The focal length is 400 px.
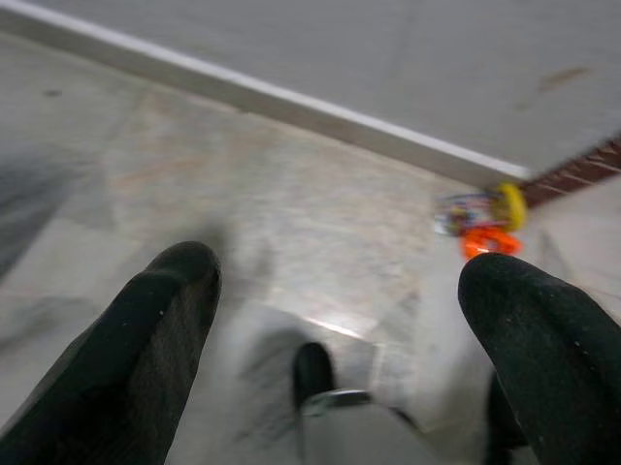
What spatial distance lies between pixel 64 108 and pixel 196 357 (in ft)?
3.06

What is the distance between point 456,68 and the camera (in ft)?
1.60

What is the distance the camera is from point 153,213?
701 mm

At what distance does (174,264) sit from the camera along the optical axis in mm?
86

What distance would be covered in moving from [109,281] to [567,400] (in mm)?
725

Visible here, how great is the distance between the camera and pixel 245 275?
67.8 centimetres

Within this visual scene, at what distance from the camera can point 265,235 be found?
27.30 inches

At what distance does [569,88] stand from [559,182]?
186 millimetres

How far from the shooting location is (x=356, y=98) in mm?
615

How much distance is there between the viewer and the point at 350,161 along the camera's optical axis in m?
0.73

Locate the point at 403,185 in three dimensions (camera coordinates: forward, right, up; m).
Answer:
(0.723, 0.164, 0.081)

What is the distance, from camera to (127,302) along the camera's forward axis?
0.227ft

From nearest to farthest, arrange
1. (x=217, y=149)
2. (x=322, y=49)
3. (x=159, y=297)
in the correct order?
(x=159, y=297) < (x=322, y=49) < (x=217, y=149)

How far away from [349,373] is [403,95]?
0.45m

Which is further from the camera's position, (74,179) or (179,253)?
(74,179)

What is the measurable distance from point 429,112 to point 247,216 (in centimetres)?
34.2

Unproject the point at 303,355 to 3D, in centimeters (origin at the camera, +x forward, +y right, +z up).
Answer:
(60.3, -1.5, -19.1)

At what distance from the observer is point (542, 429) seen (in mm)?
72

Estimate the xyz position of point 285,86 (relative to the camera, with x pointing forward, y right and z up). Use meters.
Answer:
(0.646, -0.044, 0.234)

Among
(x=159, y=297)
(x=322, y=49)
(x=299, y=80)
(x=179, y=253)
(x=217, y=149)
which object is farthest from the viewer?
(x=217, y=149)

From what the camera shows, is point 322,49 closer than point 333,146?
Yes

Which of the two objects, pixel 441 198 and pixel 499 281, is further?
pixel 441 198

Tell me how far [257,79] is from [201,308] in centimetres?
62.7
